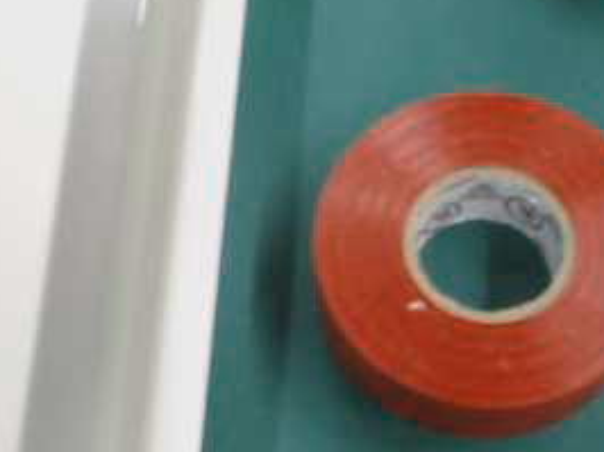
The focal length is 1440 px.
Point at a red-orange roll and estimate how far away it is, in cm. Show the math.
Position in the image: (455, 160)
Edges: (488, 94), (488, 434)
Span in the image = 434 - 94 = 340 px
Actual span ≈ 7.6 cm
Distance = focal length * actual span / span in the image = 1440 * 7.6 / 340 = 32.2 cm
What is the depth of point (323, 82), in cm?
33.9
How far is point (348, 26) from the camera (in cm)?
34.4
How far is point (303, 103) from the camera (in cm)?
33.6
